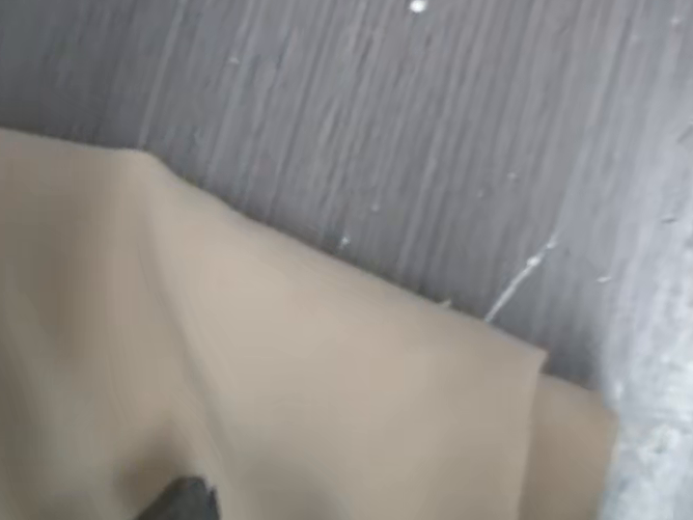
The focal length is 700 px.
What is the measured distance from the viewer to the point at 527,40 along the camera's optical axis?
0.125 m

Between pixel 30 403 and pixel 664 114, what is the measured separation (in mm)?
127

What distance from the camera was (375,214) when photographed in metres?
0.133

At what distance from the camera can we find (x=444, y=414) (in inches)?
5.06

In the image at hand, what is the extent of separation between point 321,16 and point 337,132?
21 mm

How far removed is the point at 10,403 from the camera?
5.65 inches

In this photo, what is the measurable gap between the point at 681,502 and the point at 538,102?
76 mm

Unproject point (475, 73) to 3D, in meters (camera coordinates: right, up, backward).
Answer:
(0.025, 0.033, -0.127)

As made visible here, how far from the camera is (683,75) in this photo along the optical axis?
123mm

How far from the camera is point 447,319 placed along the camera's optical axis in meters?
0.129

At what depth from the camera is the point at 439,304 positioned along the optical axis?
133mm

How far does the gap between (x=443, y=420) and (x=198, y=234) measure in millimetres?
54

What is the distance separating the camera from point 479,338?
12.8 centimetres

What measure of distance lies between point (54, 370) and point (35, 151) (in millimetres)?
37

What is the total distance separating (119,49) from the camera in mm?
134

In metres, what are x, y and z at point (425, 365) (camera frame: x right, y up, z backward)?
(0.015, -0.017, -0.129)

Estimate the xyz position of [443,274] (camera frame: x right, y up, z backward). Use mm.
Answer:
(19, -2, -132)
